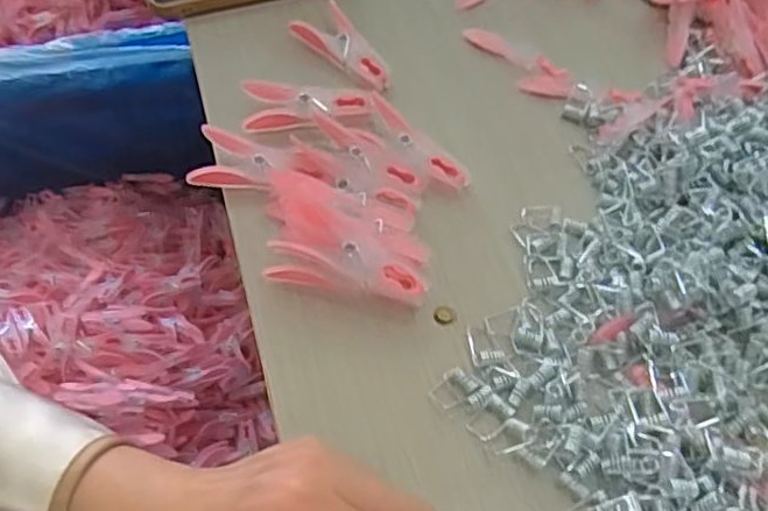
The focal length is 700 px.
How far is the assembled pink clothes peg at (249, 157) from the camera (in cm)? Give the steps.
Endpoints: (202, 132), (297, 156)
Real size ≈ 5.4 cm
Apparent size = sqrt((297 - 202)^2 + (156 - 132)^2) = 98 px
Distance from the camera = focal length * real size / apparent size = 700 * 5.4 / 98 = 38.6 cm
